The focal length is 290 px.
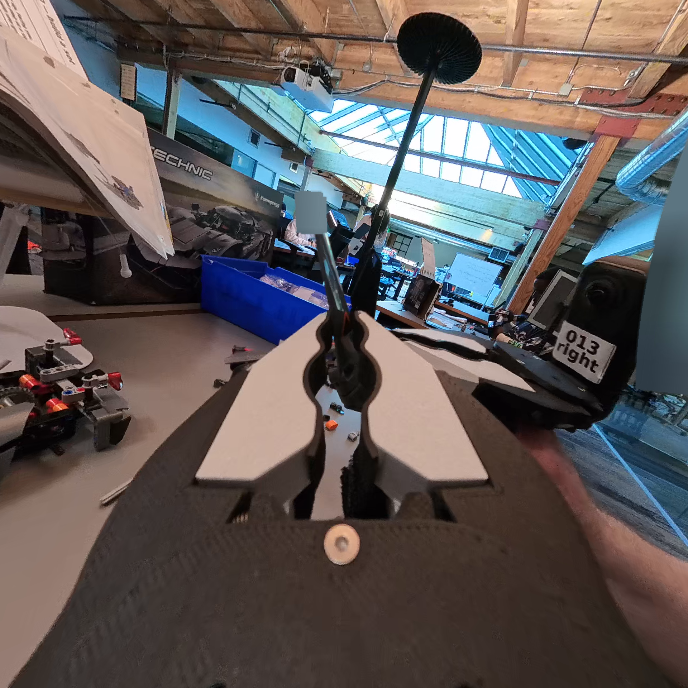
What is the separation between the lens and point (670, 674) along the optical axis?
195 mm

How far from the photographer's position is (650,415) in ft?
11.826

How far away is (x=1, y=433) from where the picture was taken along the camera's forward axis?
0.168m

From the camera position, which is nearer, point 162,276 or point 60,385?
point 60,385

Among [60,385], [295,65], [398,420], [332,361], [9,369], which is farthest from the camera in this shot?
[295,65]

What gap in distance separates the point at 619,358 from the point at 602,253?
6522 mm

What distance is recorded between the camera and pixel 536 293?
167.2 centimetres

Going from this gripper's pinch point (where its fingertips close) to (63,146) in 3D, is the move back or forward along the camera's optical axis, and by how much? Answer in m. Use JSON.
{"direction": "forward", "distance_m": 0.064}

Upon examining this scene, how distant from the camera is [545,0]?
2.582 metres

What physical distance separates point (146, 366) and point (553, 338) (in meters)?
1.847

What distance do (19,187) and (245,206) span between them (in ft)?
1.324

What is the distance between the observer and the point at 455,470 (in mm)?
65

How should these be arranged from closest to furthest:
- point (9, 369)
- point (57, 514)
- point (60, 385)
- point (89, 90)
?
point (57, 514), point (60, 385), point (9, 369), point (89, 90)

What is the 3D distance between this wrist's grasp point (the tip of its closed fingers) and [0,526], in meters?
0.229

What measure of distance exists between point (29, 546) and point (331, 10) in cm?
542.3

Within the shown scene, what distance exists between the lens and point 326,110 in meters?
4.267

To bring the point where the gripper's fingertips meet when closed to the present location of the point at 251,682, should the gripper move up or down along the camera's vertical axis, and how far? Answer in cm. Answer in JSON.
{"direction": "down", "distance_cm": 5.8}

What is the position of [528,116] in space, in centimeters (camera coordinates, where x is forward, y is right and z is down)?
(333.8, 212.8, -262.5)

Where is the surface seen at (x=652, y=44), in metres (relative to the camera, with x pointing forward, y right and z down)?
(2.608, 2.789, -2.708)

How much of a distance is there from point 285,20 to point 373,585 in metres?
5.904

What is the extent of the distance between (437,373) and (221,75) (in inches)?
278.41

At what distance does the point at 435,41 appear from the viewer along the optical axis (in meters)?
1.285

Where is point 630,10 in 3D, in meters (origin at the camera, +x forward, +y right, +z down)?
(2.417, 2.399, -2.792)

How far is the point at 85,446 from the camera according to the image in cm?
22.5

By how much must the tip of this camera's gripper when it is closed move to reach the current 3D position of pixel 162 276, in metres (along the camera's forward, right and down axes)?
(0.353, -0.318, -0.102)

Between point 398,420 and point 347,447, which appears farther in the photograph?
point 347,447

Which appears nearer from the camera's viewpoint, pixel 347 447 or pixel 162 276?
pixel 347 447
